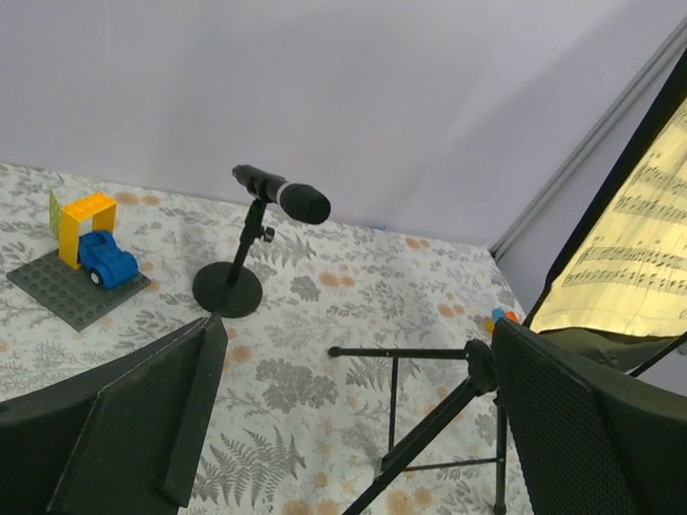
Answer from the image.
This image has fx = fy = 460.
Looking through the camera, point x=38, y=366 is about 56.9 cm away.
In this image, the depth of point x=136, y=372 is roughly 9.5 cm.
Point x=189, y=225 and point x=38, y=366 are 34.5 cm apart.
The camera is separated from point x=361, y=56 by 77.7 cm.
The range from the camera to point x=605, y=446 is 7.6 cm.
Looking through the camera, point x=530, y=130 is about 98.0 cm away.
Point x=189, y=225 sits 84.2 cm from the camera.
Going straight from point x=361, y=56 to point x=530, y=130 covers 43.1 cm.
